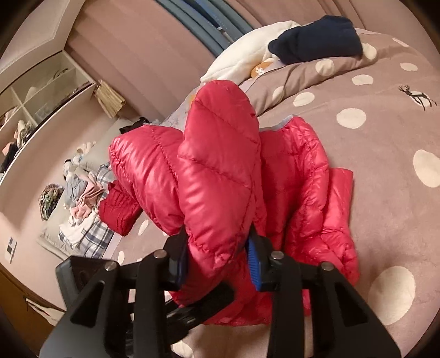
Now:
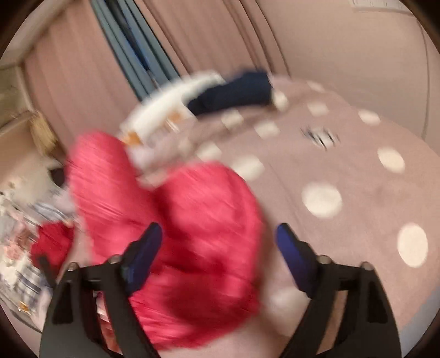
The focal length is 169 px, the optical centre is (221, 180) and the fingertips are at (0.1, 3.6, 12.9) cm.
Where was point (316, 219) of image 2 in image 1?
[426, 190]
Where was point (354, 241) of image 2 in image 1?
out of view
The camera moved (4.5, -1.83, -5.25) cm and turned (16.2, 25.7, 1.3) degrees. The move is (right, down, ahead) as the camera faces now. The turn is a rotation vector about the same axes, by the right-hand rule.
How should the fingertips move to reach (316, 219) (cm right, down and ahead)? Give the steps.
Match in image 1: (426, 190)
Lens distortion: too large to triangulate
Depth ≈ 21.9 cm
Right of the camera ≈ 14.3 cm
Down from the camera ≈ 5.8 cm
From the fingertips = (right, down, depth) − fingertips = (14.3, 5.8, 21.9) − (0.1, 3.6, 12.9) = (14.2, 2.2, 9.0) cm
Would the fingertips close on that exact spot? no
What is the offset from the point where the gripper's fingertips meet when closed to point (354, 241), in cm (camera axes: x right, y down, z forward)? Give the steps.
Match in image 1: out of view, so can't triangulate
Depth ≈ 16.6 cm
Right of the camera ≈ 18.3 cm
Down from the camera ≈ 8.4 cm
From the fingertips = (right, down, depth) − fingertips = (18.3, 8.4, 16.6) − (0.1, 3.6, 12.9) = (18.2, 4.8, 3.7) cm
Would the fingertips close on that exact spot? no
